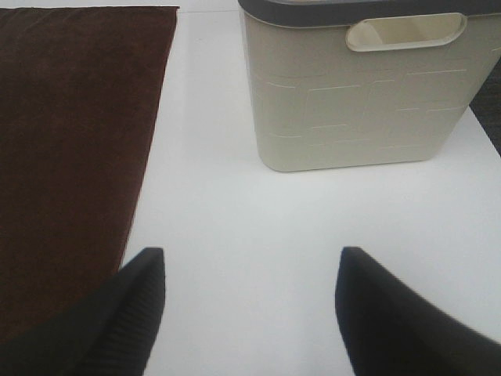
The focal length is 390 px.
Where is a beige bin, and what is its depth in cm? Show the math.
Location: (358, 84)
Opposite edges: (250, 85), (481, 85)
Apparent size = 481 − 250 = 231 px
True size ≈ 20.0 cm
Distance from the camera = focal length × true size / apparent size = 390 × 20.0 / 231 = 33.8 cm
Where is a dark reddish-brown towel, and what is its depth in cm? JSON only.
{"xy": [82, 70], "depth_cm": 56.3}
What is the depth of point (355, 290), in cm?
10.3
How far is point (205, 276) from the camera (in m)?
0.361
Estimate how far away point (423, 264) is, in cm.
36.4
